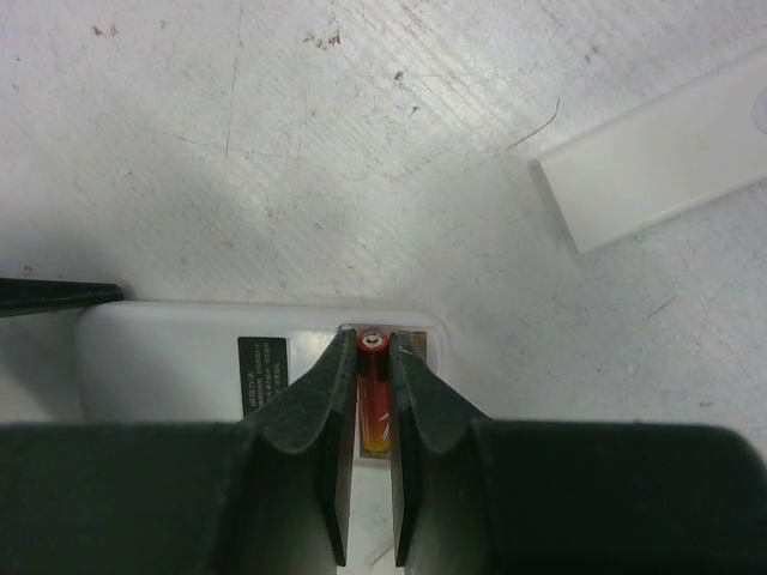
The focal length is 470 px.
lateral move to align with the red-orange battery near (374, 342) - Right: 0.1cm.
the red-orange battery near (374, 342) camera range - 14.2cm.
